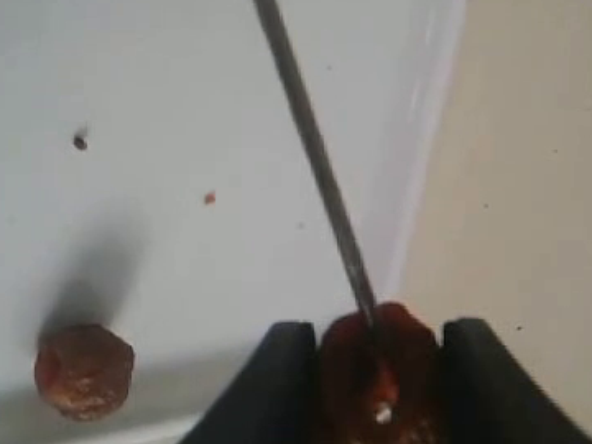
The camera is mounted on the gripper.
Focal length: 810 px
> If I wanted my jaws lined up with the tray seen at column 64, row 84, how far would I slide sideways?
Left: 7.5 centimeters
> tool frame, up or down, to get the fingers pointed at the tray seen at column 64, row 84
Up
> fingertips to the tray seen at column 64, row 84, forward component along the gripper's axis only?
About 9.1 centimeters
